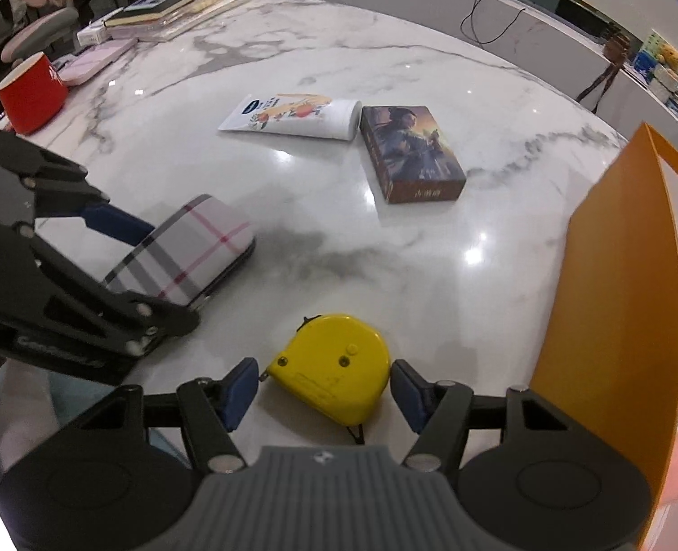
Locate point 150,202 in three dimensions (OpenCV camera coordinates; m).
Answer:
(-0.143, -0.057, 0.224)

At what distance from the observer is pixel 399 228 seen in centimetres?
22.1

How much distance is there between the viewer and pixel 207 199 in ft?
0.643

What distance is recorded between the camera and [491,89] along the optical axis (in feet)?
1.070

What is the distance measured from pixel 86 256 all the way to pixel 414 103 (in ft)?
1.041

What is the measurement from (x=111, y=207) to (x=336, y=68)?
27.4 centimetres

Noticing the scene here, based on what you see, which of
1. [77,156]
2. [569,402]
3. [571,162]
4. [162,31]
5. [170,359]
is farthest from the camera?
[162,31]

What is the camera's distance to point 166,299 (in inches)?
6.42

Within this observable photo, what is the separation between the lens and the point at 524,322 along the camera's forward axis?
19.5cm

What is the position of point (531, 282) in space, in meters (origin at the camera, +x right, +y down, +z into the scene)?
(0.134, 0.004, 0.209)

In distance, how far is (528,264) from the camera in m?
0.215

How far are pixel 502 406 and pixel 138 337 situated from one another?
13.7 centimetres

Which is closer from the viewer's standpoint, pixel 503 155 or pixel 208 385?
pixel 208 385

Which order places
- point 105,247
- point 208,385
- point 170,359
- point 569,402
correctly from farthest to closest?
1. point 105,247
2. point 170,359
3. point 569,402
4. point 208,385

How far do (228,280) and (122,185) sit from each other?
14.2cm

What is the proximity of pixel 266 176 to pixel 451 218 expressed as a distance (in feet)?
0.447

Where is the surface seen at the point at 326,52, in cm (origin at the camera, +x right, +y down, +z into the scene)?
(-1.2, -26.5, 33.8)

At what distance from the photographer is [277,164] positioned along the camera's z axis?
0.798 ft

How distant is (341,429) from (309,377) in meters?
0.046

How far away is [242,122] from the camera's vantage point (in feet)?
0.833

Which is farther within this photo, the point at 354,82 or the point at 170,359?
the point at 354,82

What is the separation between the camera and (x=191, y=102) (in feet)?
0.935

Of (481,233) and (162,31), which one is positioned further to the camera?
(162,31)
